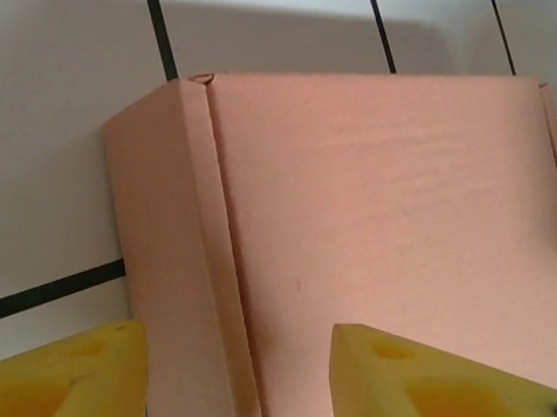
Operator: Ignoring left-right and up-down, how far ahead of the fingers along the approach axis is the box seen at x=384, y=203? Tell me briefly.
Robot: 3.8 cm.
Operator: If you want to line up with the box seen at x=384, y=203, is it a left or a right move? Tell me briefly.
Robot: Pretty sure it's right.
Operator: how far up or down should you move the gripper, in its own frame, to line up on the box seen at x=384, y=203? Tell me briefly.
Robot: Move 0.6 cm up.
